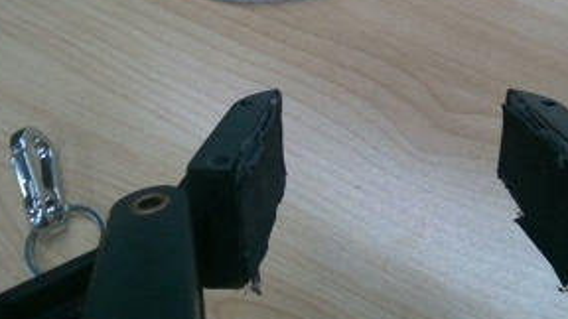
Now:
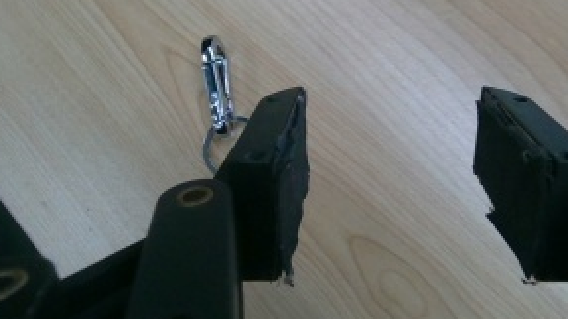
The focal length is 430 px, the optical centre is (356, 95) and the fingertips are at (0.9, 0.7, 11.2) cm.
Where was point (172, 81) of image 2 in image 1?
out of view
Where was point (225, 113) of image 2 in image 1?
[50, 205]
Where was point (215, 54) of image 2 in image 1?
[33, 144]
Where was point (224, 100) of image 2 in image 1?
[46, 189]
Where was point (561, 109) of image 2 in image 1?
[412, 105]
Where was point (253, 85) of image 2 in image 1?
[87, 171]
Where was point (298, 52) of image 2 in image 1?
[134, 125]
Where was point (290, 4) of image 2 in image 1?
[123, 84]
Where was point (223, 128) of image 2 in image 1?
[44, 222]
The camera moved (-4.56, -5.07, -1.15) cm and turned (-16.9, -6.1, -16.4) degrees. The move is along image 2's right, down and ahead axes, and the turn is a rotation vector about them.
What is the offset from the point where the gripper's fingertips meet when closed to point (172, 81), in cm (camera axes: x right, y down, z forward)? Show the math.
In image 1: out of view, so can't triangulate
Estimated depth ≈ 21.1 cm
Right of the camera = (x - centre x) × depth / focal length = (172 - 356) × 21.1 / 430 = -9.0 cm
Down from the camera = (y - centre y) × depth / focal length = (81 - 95) × 21.1 / 430 = -0.7 cm
Offset = (right, down, depth) - fingertips = (-9.0, -0.7, 21.1) - (0.9, 0.7, 11.2) = (-9.9, -1.4, 9.9) cm
If I closed now, would that point be between the fingertips? no
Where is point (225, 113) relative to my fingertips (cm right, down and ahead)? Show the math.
In image 1: (50, 205)
Lens distortion: small
With the camera's turn undone = (50, 205) rotated by (16.9, 6.1, 16.4) degrees = (115, -3)
Parallax in y = -3 - 113 = -116 px
Pixels from centre = -3 - 95 = -98 px
Depth = (focal length × move down - pixels from centre × move ahead) / parallax = (430 × (-5.07) - (-98) × (-1.15)) / (-116) = (-2180.1 - 112.7) / (-116) = -2292.8 / (-116) = 19.8 cm
Right of the camera = (x - centre x) × depth / focal length = (225 - 356) × 19.8 / 430 = -6.0 cm
Down from the camera = (y - centre y) × depth / focal length = (113 - 95) × 19.8 / 430 = 0.8 cm
Offset = (right, down, depth) - fingertips = (-6.0, 0.8, 19.8) - (0.9, 0.7, 11.2) = (-6.9, 0.1, 8.6) cm
If I closed now, would that point be between the fingertips? no
